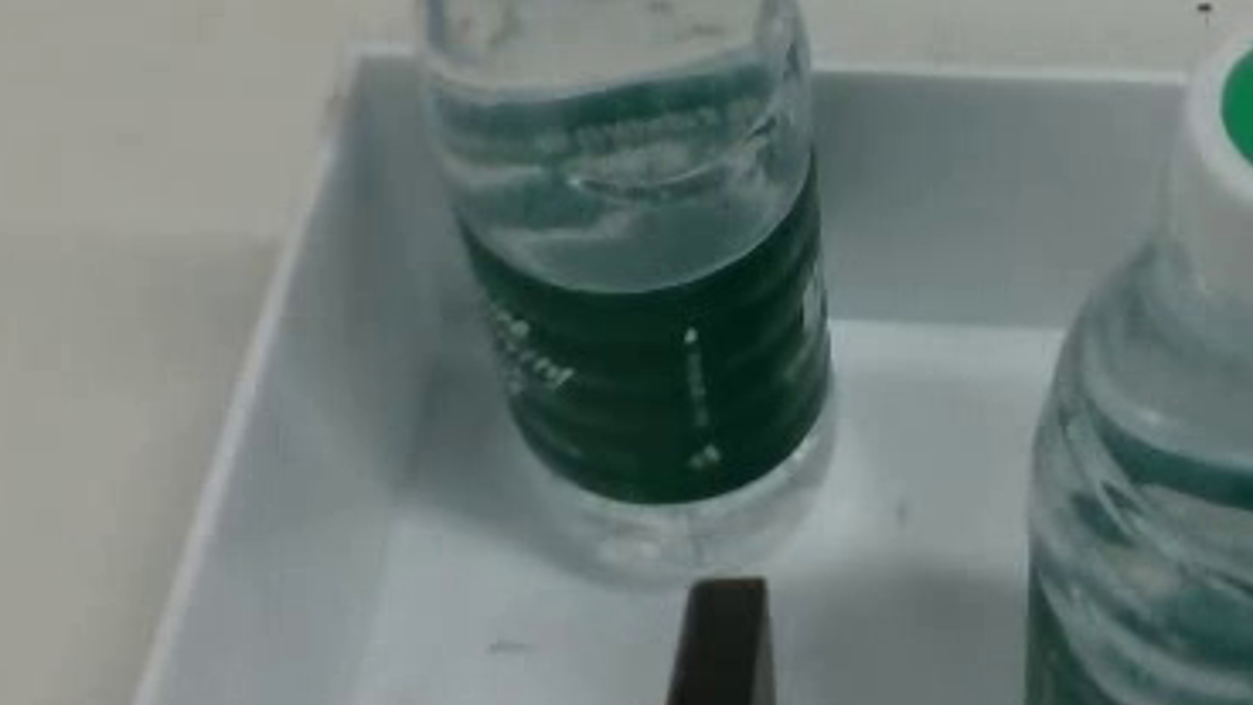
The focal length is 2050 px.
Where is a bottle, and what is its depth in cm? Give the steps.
Position in the image: (611, 22)
Edge pixels: (431, 107), (810, 67)
Span in pixels = sqrt((810 - 431)^2 + (107 - 67)^2) = 381 px
Actual span ≈ 5.7 cm
Depth = focal length * actual span / span in pixels = 2050 * 5.7 / 381 = 30.7 cm
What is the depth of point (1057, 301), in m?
0.42
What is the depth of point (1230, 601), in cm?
25.4
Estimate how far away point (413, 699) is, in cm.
38.3
